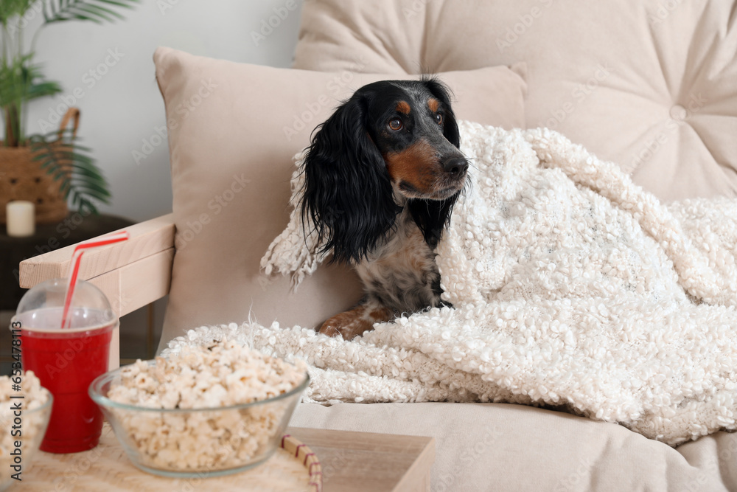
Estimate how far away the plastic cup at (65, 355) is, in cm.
64.8
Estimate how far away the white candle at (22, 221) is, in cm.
190.8
